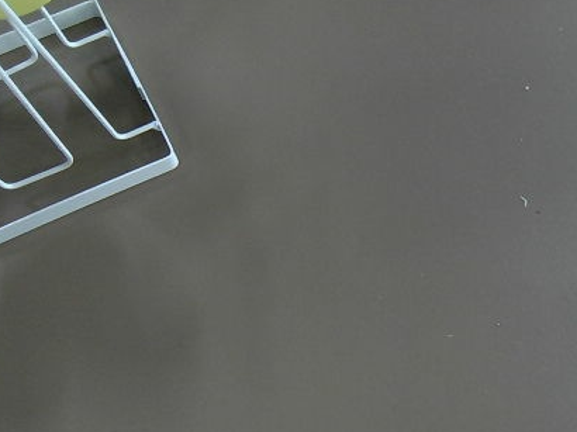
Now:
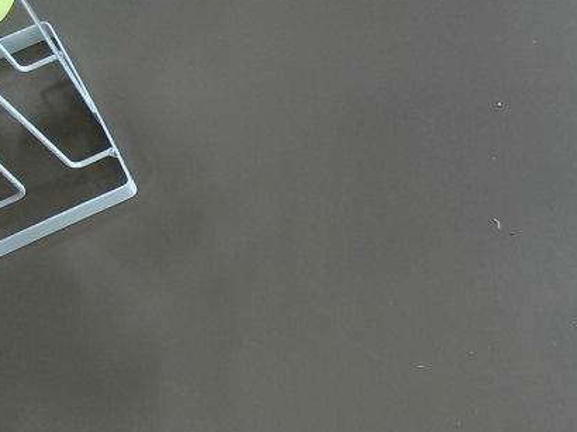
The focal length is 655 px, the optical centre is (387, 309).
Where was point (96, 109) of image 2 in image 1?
[140, 84]
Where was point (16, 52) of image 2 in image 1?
[66, 28]
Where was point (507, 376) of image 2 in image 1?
[532, 347]
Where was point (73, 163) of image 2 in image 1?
[119, 135]
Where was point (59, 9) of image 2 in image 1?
out of view
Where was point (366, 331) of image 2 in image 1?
[397, 301]
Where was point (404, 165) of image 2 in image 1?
[435, 144]
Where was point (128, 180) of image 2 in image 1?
[171, 153]
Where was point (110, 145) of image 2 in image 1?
[154, 119]
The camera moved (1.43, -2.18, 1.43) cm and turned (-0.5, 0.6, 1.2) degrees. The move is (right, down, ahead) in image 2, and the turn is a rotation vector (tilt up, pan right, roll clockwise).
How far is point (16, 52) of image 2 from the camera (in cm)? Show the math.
Same point in image 1: (66, 28)
Lens distortion: small
With the camera's turn undone = (66, 28) rotated by (0.5, -0.6, -1.2) degrees = (50, 27)
Shift in x = 50 - 16 = 34 px
Pixels from centre = 50 - 387 = -337 px
Depth = (focal length * move right - pixels from centre * move ahead) / shift = (655 * 1.43 - (-337) * 1.43) / 34 = (936.65 - (-481.91)) / 34 = 1418.56 / 34 = 41.7 cm
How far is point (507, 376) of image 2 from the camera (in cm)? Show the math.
Same point in image 1: (532, 347)
Lens distortion: small
With the camera's turn undone = (532, 347) rotated by (0.5, -0.6, -1.2) degrees = (525, 338)
Shift in y = 338 - 376 = -38 px
Pixels from centre = 338 - 309 = 29 px
Depth = (focal length * move down - pixels from centre * move ahead) / shift = (655 * (-2.18) - 29 * 1.43) / (-38) = (-1427.9 - 41.47) / (-38) = -1469.37 / (-38) = 38.7 cm
